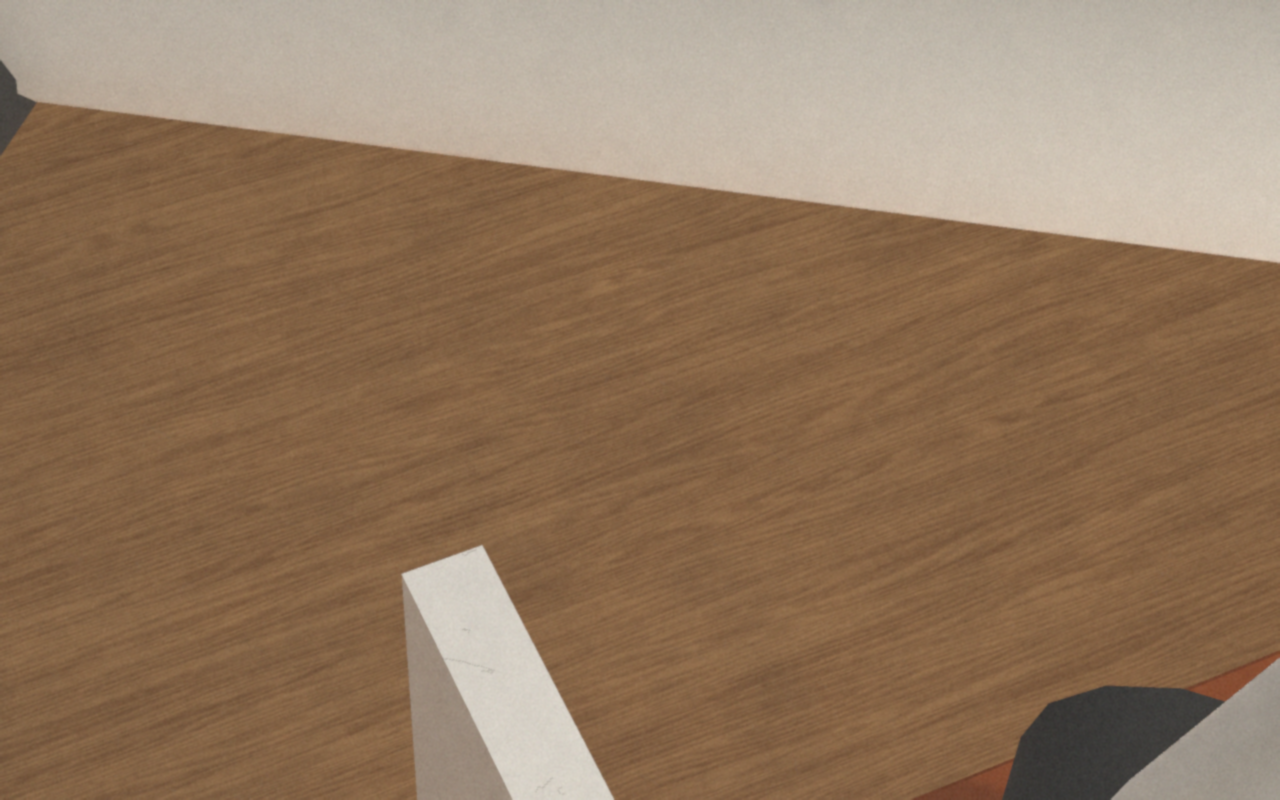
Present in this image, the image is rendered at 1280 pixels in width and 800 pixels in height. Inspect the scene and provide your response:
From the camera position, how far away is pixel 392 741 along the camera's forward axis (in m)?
1.650

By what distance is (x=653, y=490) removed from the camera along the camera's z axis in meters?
1.771

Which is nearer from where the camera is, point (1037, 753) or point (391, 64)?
point (391, 64)

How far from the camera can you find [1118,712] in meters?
0.668

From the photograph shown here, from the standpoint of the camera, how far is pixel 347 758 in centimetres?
164.2

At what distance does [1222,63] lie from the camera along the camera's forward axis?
1.379ft

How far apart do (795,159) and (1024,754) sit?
0.898ft

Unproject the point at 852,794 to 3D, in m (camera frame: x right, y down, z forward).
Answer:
(0.127, 0.236, 1.636)

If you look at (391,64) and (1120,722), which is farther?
(1120,722)

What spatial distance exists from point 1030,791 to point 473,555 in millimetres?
153

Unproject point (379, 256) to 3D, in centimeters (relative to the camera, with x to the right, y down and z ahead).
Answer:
(-18.0, -9.9, 188.8)

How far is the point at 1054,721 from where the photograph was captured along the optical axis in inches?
26.84

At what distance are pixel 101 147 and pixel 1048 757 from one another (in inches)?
54.55

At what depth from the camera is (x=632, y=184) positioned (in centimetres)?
193.7

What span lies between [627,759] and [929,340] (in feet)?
1.278

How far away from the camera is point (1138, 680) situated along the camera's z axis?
1692mm

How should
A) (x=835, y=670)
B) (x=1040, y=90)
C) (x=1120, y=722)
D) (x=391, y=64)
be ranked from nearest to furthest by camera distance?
(x=1040, y=90) < (x=391, y=64) < (x=1120, y=722) < (x=835, y=670)

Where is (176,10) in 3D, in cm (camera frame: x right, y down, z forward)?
(-8.3, -7.0, 49.2)

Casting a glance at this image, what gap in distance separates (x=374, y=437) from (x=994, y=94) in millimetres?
1378

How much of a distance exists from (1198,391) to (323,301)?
0.595 metres

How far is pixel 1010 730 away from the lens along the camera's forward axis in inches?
65.64

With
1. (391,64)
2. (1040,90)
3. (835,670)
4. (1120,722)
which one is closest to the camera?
(1040,90)

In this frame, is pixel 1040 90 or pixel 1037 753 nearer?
pixel 1040 90
